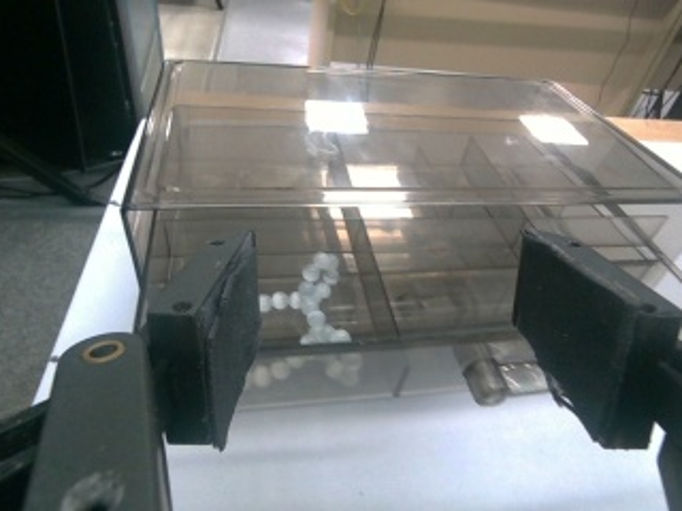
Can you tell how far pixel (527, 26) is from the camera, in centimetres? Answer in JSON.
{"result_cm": 140.7}
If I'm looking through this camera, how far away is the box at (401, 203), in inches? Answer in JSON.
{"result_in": 6.6}
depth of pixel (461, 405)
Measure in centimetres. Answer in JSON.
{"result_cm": 22.5}
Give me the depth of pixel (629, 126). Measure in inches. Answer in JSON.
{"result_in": 22.1}
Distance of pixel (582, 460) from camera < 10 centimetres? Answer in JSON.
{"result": false}
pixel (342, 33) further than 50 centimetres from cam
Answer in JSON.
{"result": true}
